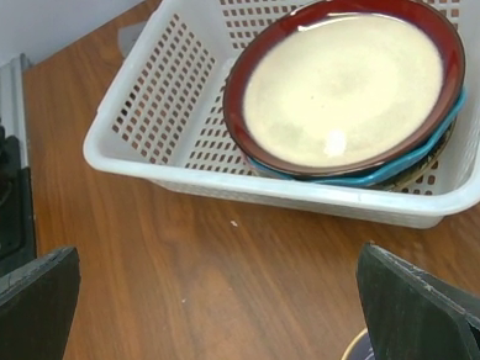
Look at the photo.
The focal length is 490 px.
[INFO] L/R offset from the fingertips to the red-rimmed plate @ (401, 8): right by 16.0 cm
